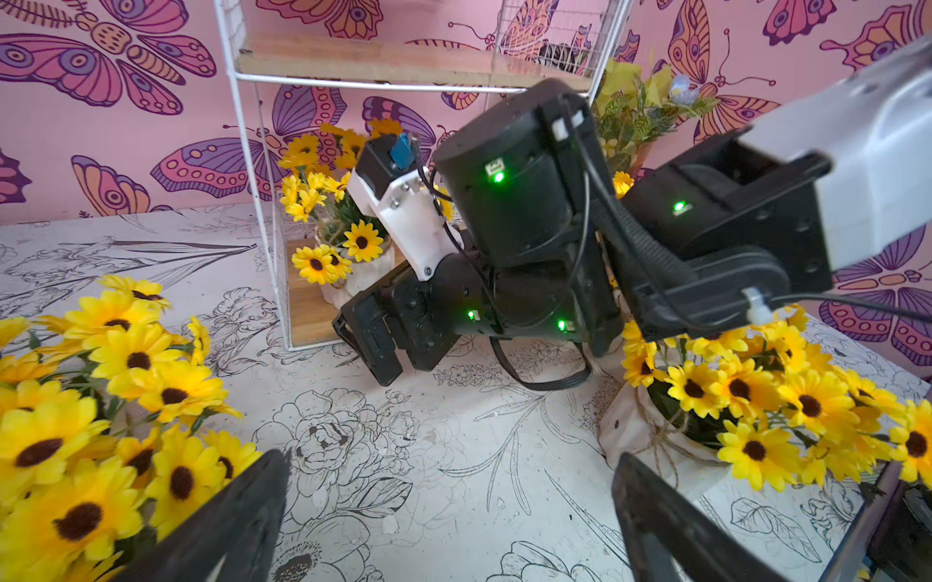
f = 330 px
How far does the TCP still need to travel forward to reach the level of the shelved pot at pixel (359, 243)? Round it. Looks like 23 cm.
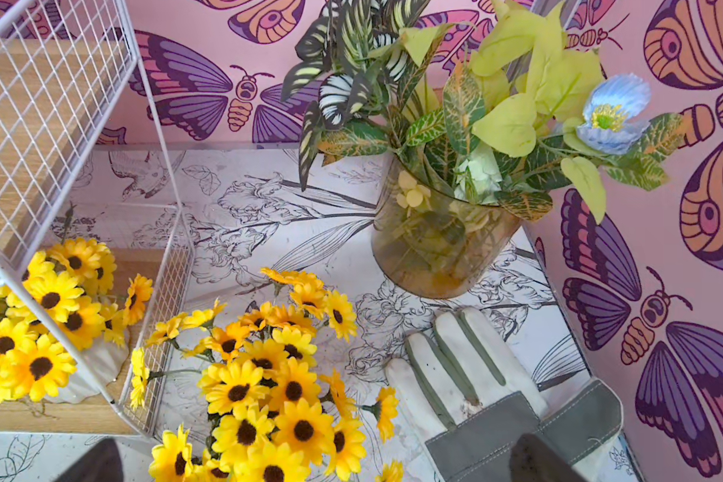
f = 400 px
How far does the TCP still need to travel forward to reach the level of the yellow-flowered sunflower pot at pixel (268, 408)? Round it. Looks like 12 cm.
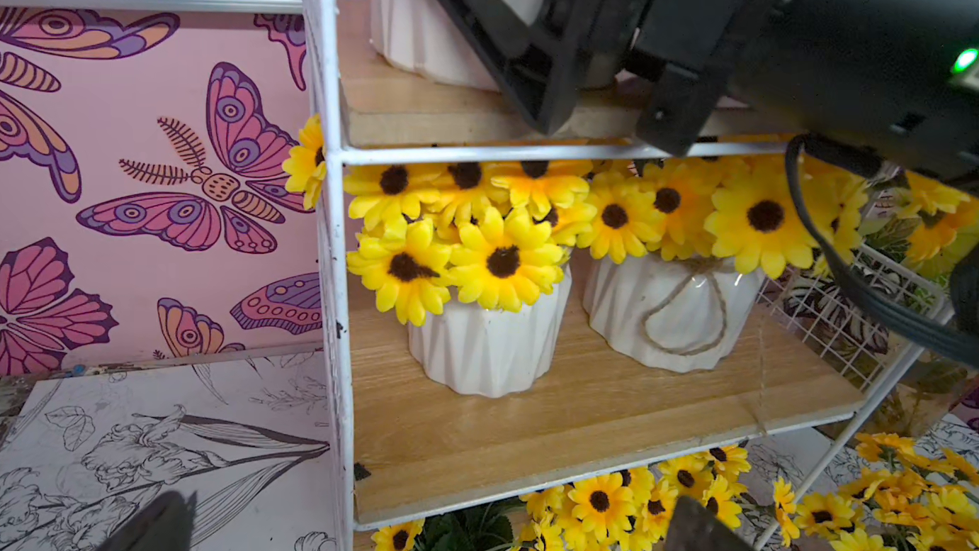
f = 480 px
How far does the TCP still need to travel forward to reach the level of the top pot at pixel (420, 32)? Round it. Looks like 9 cm.
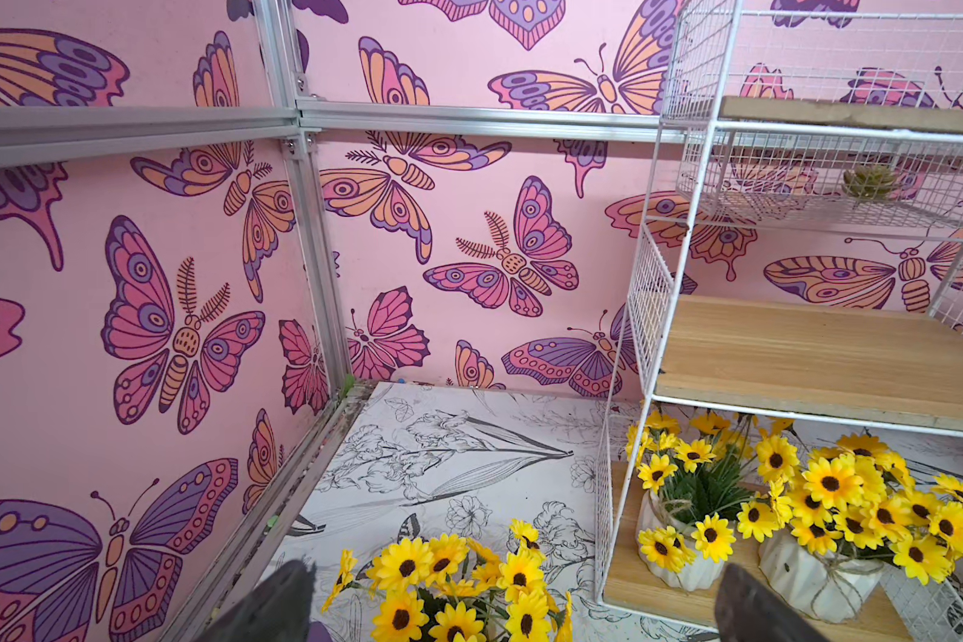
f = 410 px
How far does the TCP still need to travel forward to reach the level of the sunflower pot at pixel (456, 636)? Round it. Looks like 10 cm.
